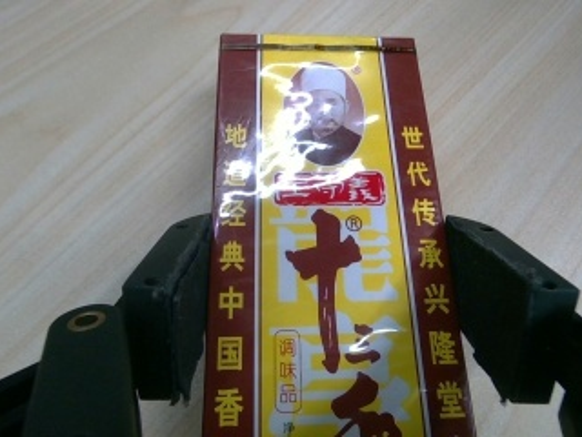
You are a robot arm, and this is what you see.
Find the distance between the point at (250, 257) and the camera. 3.2 in, roughly.
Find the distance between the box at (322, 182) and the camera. 3.5 in, roughly.
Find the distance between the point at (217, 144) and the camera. 3.6 in, roughly.
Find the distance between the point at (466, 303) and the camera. 3.2 in, roughly.
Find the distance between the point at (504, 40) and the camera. 6.0 in, roughly.
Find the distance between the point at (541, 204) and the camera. 5.1 in, roughly.
